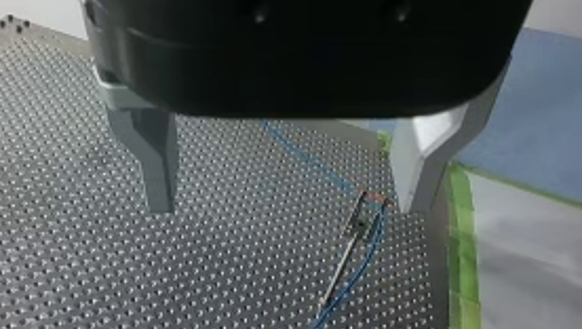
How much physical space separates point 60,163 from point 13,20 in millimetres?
421

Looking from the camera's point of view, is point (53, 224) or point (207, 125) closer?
point (53, 224)

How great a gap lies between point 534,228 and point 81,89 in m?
0.749

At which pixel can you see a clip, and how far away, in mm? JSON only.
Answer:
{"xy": [357, 228], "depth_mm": 879}

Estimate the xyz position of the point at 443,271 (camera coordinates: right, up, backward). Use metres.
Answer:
(0.205, -0.143, -0.883)

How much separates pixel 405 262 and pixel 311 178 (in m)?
0.195

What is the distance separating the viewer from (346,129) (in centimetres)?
113.7

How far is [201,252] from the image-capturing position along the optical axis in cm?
77.0

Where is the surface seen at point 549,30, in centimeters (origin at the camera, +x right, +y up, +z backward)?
(64.5, 33.6, -167.0)

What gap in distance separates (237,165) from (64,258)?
1.043 feet

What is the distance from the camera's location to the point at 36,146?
2.751 feet

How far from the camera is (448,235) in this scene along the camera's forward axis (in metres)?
0.956

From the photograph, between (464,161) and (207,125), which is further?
(464,161)

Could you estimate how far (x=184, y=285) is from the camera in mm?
716

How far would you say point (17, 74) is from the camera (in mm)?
966

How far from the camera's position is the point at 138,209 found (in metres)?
0.797

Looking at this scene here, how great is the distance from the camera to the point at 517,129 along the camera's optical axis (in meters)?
1.297

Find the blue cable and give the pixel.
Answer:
(338, 300)

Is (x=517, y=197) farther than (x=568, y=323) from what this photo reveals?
Yes
